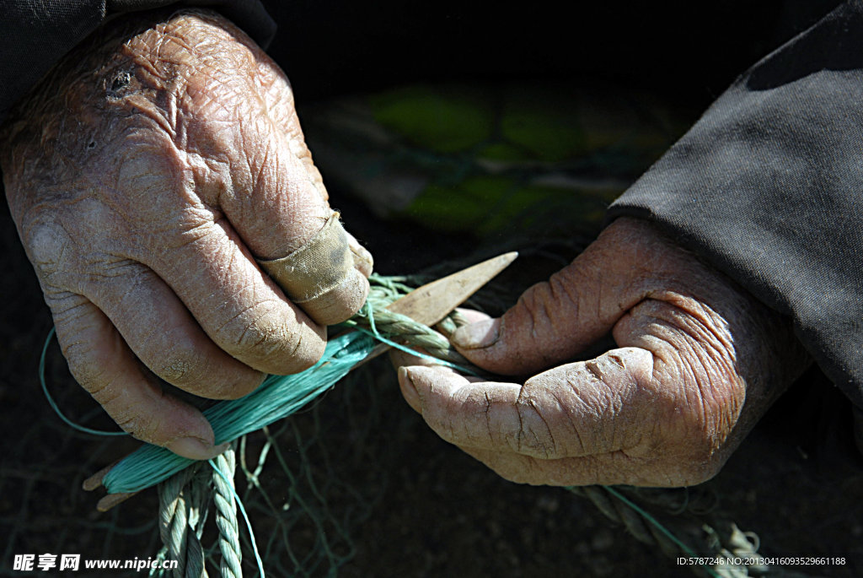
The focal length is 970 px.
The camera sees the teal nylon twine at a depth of 33 cm.
